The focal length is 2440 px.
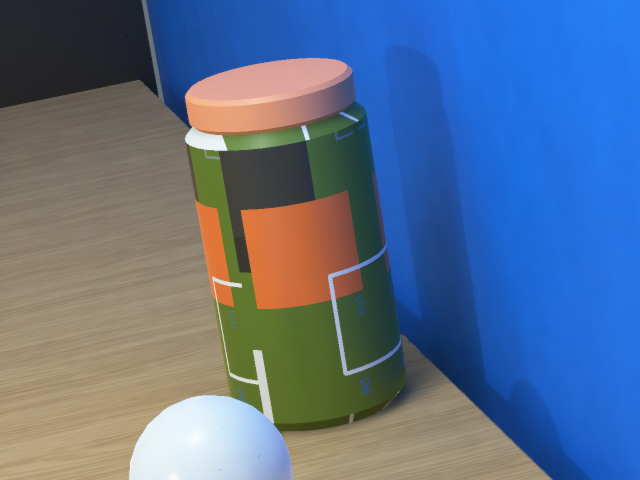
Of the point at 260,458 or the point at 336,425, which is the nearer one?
the point at 260,458

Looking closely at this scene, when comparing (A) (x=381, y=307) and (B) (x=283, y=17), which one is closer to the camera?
(A) (x=381, y=307)

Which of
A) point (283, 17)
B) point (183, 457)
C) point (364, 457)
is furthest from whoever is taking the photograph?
point (283, 17)

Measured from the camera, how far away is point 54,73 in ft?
5.813

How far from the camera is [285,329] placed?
102.1 centimetres

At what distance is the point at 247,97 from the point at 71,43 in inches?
31.02

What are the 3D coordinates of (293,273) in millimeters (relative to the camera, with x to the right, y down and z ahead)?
(-11, 14, 1013)

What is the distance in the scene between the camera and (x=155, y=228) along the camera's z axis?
138.8 centimetres

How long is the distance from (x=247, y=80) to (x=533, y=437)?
19.3cm

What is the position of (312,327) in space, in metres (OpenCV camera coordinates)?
(-0.003, 0.037, 1.020)

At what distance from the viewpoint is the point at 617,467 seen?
92.2cm

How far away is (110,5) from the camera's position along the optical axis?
1770 mm

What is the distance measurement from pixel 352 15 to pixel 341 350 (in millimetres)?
218

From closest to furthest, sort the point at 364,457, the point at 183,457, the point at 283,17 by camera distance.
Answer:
the point at 183,457
the point at 364,457
the point at 283,17

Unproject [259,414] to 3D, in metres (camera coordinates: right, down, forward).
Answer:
(-0.023, 0.065, 0.914)

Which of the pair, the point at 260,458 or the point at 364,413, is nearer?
the point at 260,458

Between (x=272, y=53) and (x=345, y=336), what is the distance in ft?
1.286

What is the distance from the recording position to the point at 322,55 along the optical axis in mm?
1262

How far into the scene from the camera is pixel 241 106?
998 millimetres

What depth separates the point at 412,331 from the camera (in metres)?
1.200

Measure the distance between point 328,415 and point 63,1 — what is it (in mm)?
793

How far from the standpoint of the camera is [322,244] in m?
1.012

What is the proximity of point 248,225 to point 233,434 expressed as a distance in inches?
5.44
